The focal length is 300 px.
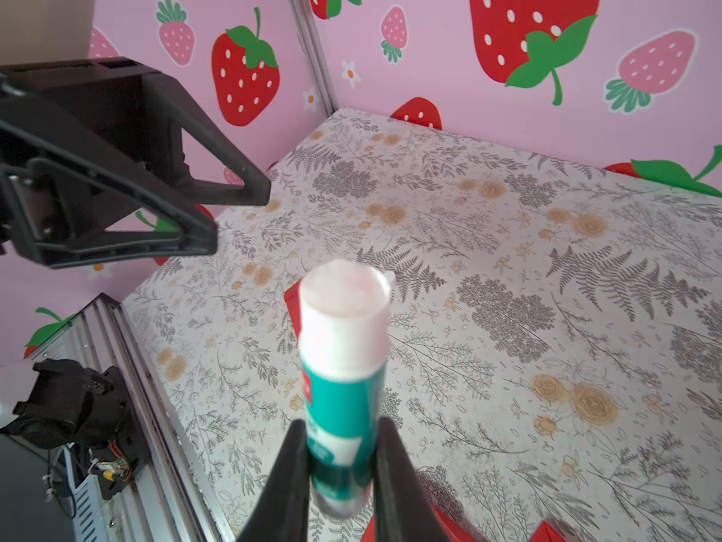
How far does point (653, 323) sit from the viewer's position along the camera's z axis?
365 mm

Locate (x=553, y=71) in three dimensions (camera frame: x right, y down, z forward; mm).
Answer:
(277, -271, 455)

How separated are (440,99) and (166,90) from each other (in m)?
0.58

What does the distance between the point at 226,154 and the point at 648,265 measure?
496 mm

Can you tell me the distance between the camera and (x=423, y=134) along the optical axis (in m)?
0.66

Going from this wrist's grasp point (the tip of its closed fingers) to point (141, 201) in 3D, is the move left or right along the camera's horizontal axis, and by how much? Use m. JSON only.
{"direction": "left", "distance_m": 0.085}

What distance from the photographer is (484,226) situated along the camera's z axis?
488mm

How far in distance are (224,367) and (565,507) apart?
1.420ft

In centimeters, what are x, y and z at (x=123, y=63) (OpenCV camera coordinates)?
(-12.4, -10.1, 14.7)

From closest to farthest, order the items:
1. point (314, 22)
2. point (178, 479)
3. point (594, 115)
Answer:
point (178, 479), point (594, 115), point (314, 22)

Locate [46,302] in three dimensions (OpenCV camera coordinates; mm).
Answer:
(-622, 59, 551)

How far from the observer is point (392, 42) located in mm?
591

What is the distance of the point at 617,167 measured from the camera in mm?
486

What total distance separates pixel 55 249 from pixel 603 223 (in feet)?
1.89

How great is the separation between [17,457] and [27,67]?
2.008ft

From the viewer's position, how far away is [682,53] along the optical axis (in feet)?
1.19

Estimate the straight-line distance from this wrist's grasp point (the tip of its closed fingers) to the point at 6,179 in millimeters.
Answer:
159

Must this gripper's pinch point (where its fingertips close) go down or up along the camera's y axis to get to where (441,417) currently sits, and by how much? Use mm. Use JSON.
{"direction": "down", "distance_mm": 106}

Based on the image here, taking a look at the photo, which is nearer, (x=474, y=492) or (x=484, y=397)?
(x=474, y=492)

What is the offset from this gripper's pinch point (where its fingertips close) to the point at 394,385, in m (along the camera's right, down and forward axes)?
(0.047, 0.084, 0.289)

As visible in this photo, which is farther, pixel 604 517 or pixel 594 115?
pixel 594 115

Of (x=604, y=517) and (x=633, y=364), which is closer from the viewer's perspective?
(x=604, y=517)

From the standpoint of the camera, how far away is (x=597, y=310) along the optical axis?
385mm

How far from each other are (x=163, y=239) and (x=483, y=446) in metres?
0.35

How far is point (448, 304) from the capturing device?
1.409ft

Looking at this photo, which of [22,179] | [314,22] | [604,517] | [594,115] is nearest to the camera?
[22,179]

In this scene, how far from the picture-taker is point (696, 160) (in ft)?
1.38
